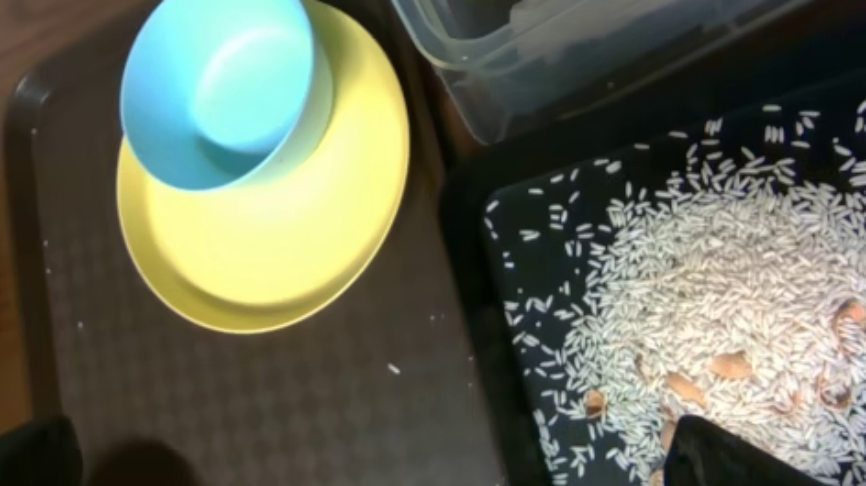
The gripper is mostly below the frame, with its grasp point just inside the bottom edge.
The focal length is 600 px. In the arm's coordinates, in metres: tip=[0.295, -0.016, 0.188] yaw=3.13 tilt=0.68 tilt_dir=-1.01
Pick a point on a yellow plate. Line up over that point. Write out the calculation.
Yellow plate: at (250, 254)
Going straight down, the gripper lands at: (535, 376)
Error right in the image ~ -0.152 m
Error up in the image ~ 0.061 m
Image right, in the arm's axes = (cos(yaw), sin(yaw)) = (cos(3.13), sin(3.13)) = (-1.000, 0.012)
Image up, in the arm's axes = (-sin(yaw), cos(yaw)) = (-0.012, -1.000)
Move = error right * image right + error up * image up = -0.152 * (-1.000, 0.012) + 0.061 * (-0.012, -1.000) = (0.151, -0.063) m
New position = tip + move = (0.295, -0.016) + (0.151, -0.063) = (0.446, -0.079) m
Distance to move = sqrt(0.151**2 + (-0.063)**2) = 0.164 m
Lined up already (within 0.02 m)? 0.164 >= 0.02, so no
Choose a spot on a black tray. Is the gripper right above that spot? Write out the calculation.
Black tray: at (674, 105)
Going straight down, the gripper lands at: (535, 376)
Error right in the image ~ 0.063 m
Error up in the image ~ 0.118 m
Image right, in the arm's axes = (cos(yaw), sin(yaw)) = (cos(3.13), sin(3.13)) = (-1.000, 0.012)
Image up, in the arm's axes = (-sin(yaw), cos(yaw)) = (-0.012, -1.000)
Move = error right * image right + error up * image up = 0.063 * (-1.000, 0.012) + 0.118 * (-0.012, -1.000) = (-0.064, -0.117) m
New position = tip + move = (0.295, -0.016) + (-0.064, -0.117) = (0.231, -0.133) m
Distance to move = sqrt((-0.064)**2 + (-0.117)**2) = 0.133 m
Lined up (within 0.02 m)? 0.133 >= 0.02, so no
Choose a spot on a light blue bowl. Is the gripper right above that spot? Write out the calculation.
Light blue bowl: at (226, 77)
Going straight down, the gripper lands at: (535, 376)
Error right in the image ~ -0.170 m
Error up in the image ~ 0.166 m
Image right, in the arm's axes = (cos(yaw), sin(yaw)) = (cos(3.13), sin(3.13)) = (-1.000, 0.012)
Image up, in the arm's axes = (-sin(yaw), cos(yaw)) = (-0.012, -1.000)
Move = error right * image right + error up * image up = -0.170 * (-1.000, 0.012) + 0.166 * (-0.012, -1.000) = (0.168, -0.168) m
New position = tip + move = (0.295, -0.016) + (0.168, -0.168) = (0.463, -0.184) m
Distance to move = sqrt(0.168**2 + (-0.168)**2) = 0.238 m
Lined up (within 0.02 m)? 0.238 >= 0.02, so no
